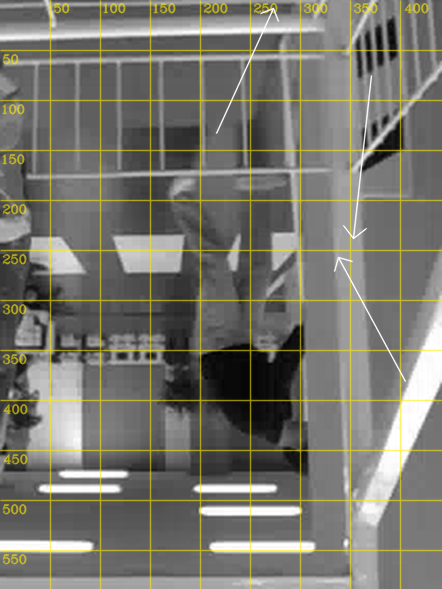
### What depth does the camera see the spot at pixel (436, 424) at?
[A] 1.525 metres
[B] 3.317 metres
A

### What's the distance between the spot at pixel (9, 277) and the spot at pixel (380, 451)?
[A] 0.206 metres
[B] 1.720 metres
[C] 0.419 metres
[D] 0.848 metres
A

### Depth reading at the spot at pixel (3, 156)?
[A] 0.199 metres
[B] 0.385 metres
B

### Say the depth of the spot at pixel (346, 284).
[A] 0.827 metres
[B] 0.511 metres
B

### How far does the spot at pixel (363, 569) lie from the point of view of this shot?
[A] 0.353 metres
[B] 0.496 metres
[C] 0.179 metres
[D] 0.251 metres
B

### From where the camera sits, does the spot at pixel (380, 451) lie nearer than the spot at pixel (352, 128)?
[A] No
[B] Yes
B

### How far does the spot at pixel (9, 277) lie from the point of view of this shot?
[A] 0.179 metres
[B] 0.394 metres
B

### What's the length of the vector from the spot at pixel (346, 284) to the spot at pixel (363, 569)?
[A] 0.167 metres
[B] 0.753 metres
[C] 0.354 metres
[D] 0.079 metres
A

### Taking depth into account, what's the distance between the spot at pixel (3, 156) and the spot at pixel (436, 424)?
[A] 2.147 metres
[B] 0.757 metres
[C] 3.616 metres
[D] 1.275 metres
D

